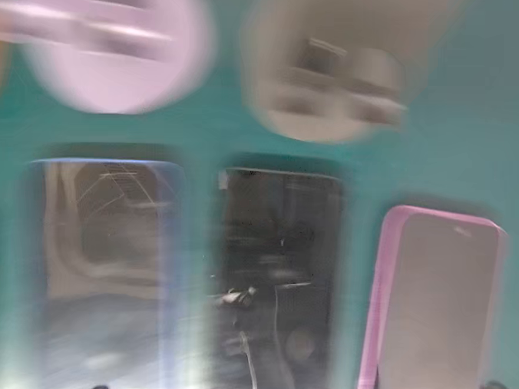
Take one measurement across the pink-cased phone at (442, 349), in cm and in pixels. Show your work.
True span: about 7.9 cm
Endpoints: (365, 337), (487, 357)
Apparent span = sqrt((487 - 365)^2 + (357 - 337)^2) = 124 px
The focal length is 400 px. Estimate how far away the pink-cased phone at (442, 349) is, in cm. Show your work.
Depth = focal length * true span / apparent span = 400 * 7.9 / 124 = 25.5 cm
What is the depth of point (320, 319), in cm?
22.8
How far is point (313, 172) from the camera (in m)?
0.229
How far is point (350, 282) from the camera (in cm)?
23.3
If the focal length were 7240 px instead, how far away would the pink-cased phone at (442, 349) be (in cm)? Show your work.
Depth = focal length * true span / apparent span = 7240 * 7.9 / 124 = 461.3 cm
